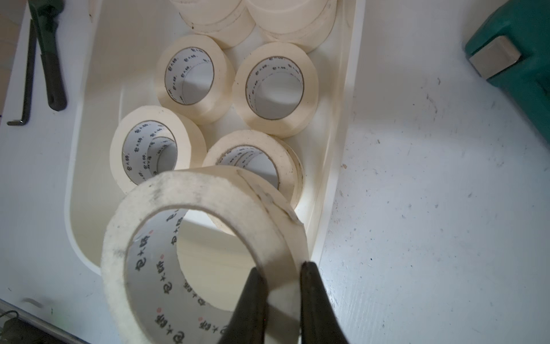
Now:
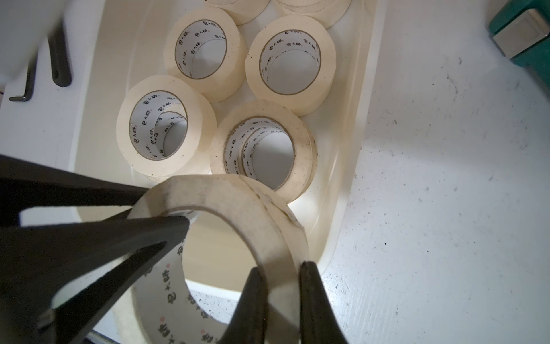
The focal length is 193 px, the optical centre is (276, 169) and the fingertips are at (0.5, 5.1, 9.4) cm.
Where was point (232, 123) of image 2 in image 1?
[219, 151]
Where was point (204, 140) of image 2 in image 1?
[193, 167]
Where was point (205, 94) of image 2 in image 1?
[194, 120]
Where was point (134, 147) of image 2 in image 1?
[127, 175]
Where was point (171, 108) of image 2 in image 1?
[162, 134]
